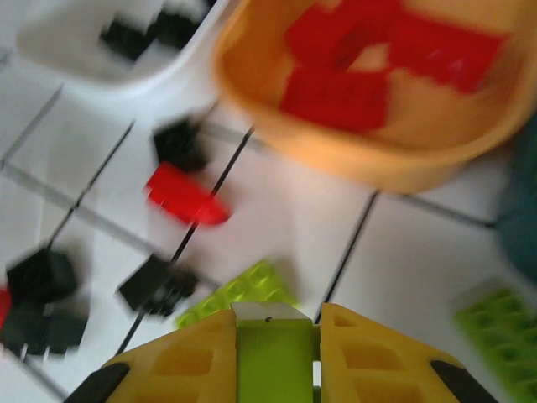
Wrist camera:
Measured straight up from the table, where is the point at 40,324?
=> 3.0 cm.
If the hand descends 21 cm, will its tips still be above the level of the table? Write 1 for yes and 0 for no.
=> 0.
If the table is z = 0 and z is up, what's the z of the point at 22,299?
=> 2.3 cm.
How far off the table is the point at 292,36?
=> 3.2 cm.
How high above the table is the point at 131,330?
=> 0.0 cm.
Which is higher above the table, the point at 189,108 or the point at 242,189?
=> The point at 189,108.
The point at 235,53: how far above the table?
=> 5.4 cm.
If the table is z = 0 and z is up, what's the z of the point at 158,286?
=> 3.2 cm.
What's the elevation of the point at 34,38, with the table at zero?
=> 5.5 cm.
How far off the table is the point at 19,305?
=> 2.4 cm.
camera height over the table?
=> 19.8 cm.
